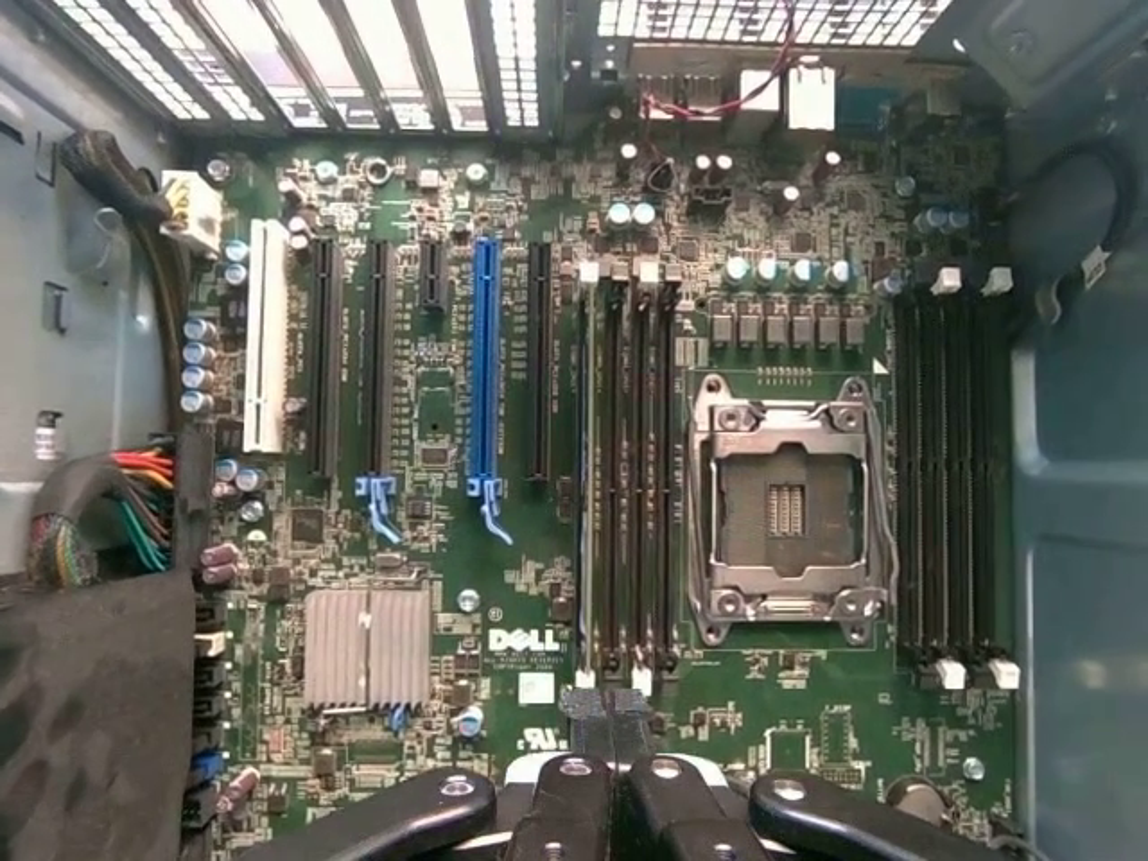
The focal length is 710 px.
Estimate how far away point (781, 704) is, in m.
0.271
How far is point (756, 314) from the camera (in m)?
0.277
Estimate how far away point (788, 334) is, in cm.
27.7
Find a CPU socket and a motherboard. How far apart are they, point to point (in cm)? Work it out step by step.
CPU socket: pixel (786, 512), depth ≈ 27.3 cm
Motherboard: pixel (619, 411), depth ≈ 27.3 cm
Difference across the image ≈ 7.5 cm
Depth difference = 27.3 − 27.3 = 0.0 cm
Straight-line distance = √(difference across the image² + depth difference²) = √(7.5² + 0.0²) = 7.5 cm
